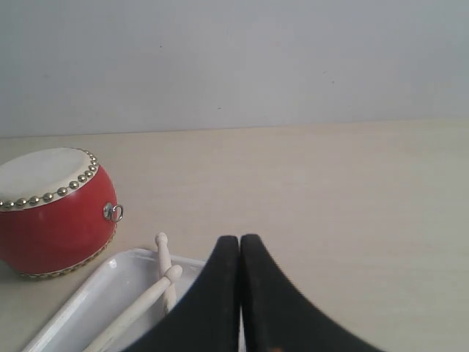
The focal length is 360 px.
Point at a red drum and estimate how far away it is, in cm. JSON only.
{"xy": [61, 212], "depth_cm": 35.1}
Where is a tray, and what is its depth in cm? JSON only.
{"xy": [122, 278], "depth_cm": 37.4}
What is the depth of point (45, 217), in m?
0.345
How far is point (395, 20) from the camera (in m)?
0.555
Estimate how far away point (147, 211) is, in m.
0.476
